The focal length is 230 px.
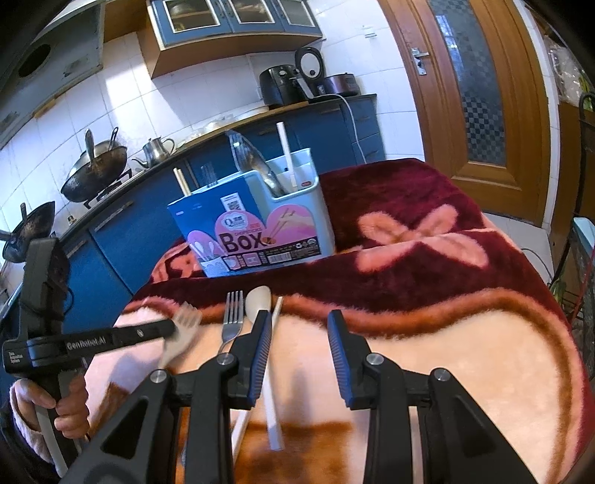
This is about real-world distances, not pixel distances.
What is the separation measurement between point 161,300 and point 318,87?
1.424 m

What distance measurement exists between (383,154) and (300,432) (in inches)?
64.22

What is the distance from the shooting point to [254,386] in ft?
0.238

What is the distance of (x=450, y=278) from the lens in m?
0.168

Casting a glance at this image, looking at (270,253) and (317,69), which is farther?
(317,69)

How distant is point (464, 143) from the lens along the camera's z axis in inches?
37.09

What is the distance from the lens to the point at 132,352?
0.726ft

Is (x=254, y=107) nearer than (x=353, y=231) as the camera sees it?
No

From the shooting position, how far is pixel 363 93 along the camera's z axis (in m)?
1.191

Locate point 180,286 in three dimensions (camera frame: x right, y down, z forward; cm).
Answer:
(-17.5, 4.3, 30.6)

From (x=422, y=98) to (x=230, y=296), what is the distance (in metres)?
1.440

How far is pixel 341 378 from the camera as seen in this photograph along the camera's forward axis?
8.0cm

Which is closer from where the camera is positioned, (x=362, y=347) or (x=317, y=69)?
(x=362, y=347)

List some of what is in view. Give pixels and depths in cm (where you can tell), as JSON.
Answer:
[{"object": "beige spoon", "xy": [257, 299], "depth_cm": 22.2}, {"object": "white chopstick", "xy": [271, 409], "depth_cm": 12.9}, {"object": "metal fork", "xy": [232, 317], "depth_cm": 22.2}, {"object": "wooden door", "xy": [475, 93]}, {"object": "blue utensil box", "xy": [257, 220], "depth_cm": 23.7}]

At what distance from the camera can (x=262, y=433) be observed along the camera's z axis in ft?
0.388

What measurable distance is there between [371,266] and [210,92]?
4.460ft

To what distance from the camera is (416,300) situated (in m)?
0.167

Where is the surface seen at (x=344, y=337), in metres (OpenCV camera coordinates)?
(0.020, 0.035, 0.095)
